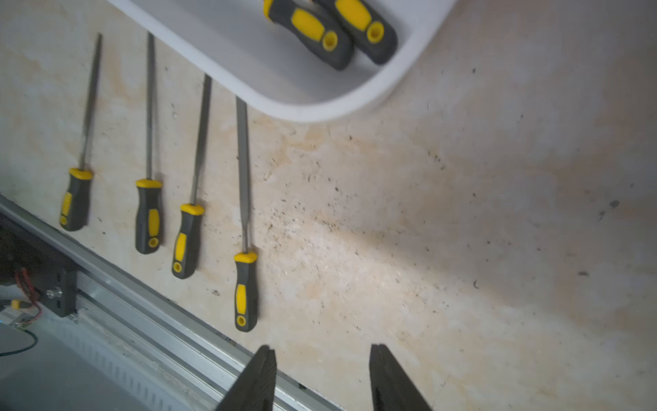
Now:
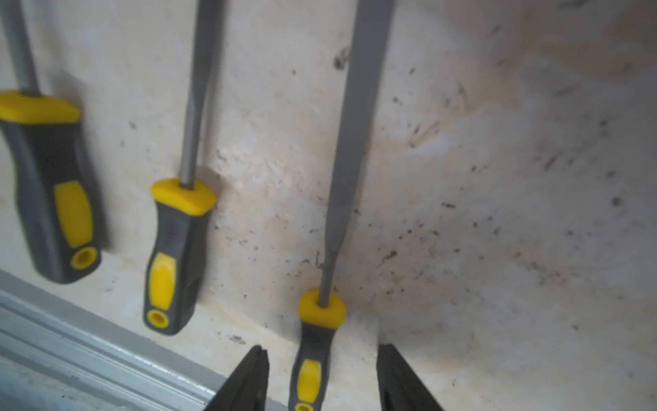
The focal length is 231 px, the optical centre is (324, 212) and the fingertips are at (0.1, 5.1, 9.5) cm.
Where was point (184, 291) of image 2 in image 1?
[190, 253]
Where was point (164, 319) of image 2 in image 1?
[180, 267]
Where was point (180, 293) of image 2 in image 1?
[188, 253]
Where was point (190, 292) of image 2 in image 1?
[192, 254]
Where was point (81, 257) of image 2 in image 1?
[152, 241]
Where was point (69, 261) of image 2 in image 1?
[148, 242]
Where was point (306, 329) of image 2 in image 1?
[237, 265]
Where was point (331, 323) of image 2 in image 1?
[249, 260]
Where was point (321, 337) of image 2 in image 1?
[244, 267]
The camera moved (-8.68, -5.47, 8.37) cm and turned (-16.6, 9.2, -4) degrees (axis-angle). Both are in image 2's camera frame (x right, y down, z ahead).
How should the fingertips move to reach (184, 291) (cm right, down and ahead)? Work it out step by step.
Same point in image 1: (190, 253)
Lens distortion: small
With the camera's turn undone = (190, 253) rotated by (16.6, -9.2, 4) degrees = (135, 174)
Shift in y = 174 - 291 = -117 px
Pixels from centre = 174 - 212 = -38 px
Depth = (focal length * move down - pixels from centre * move ahead) / shift = (231 * (-5.47) - (-38) * 8.37) / (-117) = (-1263.57 - (-318.06)) / (-117) = -945.51 / (-117) = 8.1 cm
Right of the camera ~ -4.9 cm
Down from the camera ~ 2.6 cm
From the fingertips = (right, down, depth) - fingertips = (-4.9, 2.6, 8.1) - (0.1, 5.1, 9.5) = (-5.0, -2.5, -1.4) cm
If I closed now, would that point be between the fingertips? no
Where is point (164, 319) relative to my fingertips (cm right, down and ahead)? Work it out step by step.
Same point in image 1: (180, 267)
Lens distortion: small
With the camera's turn undone = (180, 267) rotated by (16.6, -9.2, 4) degrees = (125, 189)
Shift in y = 189 - 319 = -130 px
Pixels from centre = 189 - 212 = -23 px
Depth = (focal length * move down - pixels from centre * move ahead) / shift = (231 * (-5.47) - (-23) * 8.37) / (-130) = (-1263.57 - (-192.51)) / (-130) = -1071.06 / (-130) = 8.2 cm
Right of the camera ~ -5.7 cm
Down from the camera ~ 3.5 cm
From the fingertips = (right, down, depth) - fingertips = (-5.7, 3.5, 8.2) - (0.1, 5.1, 9.5) = (-5.8, -1.6, -1.3) cm
If I closed now, would that point be between the fingertips? no
